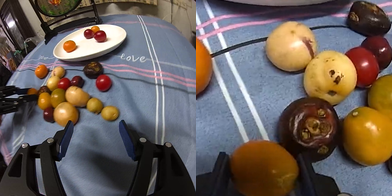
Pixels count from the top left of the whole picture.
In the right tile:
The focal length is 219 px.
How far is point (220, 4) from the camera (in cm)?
19.2
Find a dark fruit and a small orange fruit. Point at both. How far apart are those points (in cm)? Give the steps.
Dark fruit: at (309, 129), depth ≈ 13.2 cm
Small orange fruit: at (264, 170), depth ≈ 10.4 cm
Difference across the image ≈ 3.3 cm
Depth difference = 13.2 − 10.4 = 2.8 cm
Straight-line distance = √(difference across the image² + depth difference²) = √(3.3² + 2.8²) = 4.3 cm
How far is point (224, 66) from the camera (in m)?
0.171
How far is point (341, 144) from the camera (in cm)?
14.7
